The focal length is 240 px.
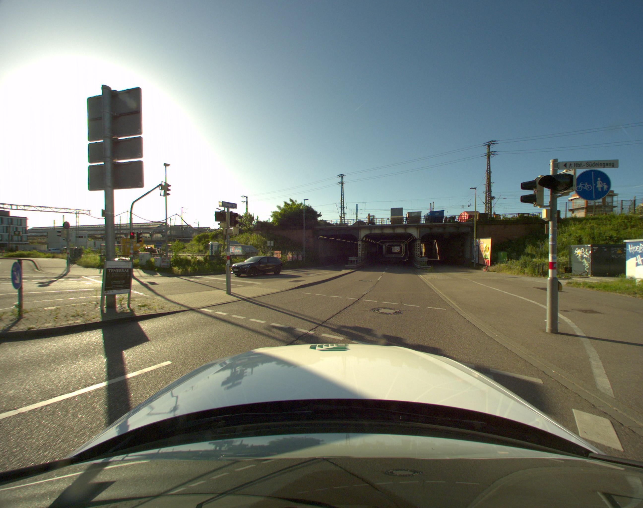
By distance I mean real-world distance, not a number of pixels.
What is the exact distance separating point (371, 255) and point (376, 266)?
58.1 feet

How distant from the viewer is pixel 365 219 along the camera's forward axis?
109 feet

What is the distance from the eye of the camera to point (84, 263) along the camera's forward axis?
69.8 ft

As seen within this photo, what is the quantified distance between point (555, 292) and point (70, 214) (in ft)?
131

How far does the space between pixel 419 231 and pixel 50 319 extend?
32537 millimetres

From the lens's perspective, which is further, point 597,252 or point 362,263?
point 362,263

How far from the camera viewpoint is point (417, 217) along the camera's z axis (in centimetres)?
3293

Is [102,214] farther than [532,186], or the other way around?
[102,214]

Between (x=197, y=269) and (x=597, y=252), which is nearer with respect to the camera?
(x=597, y=252)

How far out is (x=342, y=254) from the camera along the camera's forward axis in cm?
5071

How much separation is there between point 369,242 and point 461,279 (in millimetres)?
29088

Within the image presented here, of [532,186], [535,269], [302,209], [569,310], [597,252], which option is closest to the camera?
[532,186]

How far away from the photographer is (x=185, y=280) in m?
15.1

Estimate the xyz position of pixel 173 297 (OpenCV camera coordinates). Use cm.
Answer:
(-540, 156, 851)

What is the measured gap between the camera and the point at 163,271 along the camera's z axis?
1918 cm

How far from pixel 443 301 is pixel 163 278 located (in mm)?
17158

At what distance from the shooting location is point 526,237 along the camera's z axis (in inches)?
1059

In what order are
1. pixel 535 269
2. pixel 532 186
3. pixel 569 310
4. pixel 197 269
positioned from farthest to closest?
pixel 197 269
pixel 535 269
pixel 569 310
pixel 532 186

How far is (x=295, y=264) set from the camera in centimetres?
2981

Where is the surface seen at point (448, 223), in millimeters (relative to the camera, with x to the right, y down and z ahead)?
(15532, -3646, 30398)

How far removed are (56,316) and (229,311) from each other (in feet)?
11.9

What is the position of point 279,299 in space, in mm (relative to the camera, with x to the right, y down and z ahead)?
(-1623, 1599, 8376)

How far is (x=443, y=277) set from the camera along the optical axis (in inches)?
637
